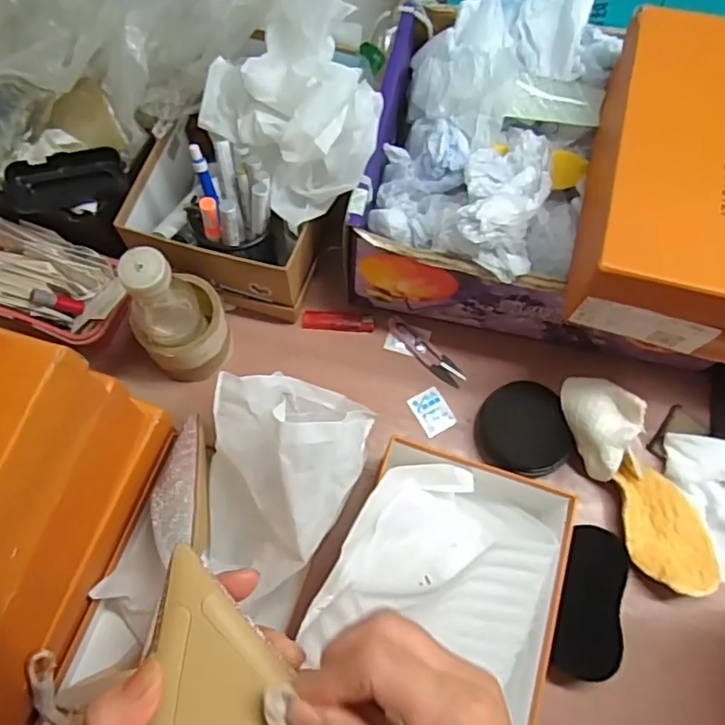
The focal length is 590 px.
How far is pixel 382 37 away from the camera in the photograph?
649 millimetres

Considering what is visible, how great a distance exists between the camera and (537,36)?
598mm

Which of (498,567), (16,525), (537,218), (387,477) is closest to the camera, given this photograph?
(16,525)

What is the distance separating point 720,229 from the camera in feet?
1.462

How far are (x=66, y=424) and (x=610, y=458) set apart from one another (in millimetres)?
452

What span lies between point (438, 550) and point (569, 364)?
26.3 cm

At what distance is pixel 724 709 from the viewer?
0.535 meters

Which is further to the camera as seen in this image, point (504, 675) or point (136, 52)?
point (136, 52)

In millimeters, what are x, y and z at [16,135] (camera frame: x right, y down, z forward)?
(-360, -236, 591)

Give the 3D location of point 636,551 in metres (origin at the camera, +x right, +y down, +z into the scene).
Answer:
(0.257, 0.178, 0.572)

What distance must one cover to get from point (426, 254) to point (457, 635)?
0.319 meters

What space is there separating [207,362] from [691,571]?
0.502 meters

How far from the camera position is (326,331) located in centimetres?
65.8

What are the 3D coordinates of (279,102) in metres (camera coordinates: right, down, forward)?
(-0.076, -0.239, 0.535)

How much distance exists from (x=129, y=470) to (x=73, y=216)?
257 mm

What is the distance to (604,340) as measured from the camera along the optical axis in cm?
62.9

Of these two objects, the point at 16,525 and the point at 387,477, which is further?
the point at 387,477

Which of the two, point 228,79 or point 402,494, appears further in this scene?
point 228,79

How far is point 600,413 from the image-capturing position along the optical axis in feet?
1.846

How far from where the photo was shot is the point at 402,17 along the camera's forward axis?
0.631m

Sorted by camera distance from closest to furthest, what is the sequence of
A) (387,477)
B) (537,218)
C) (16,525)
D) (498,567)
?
(16,525) → (498,567) → (387,477) → (537,218)

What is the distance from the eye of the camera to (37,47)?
0.564 meters

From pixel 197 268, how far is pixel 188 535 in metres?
0.272
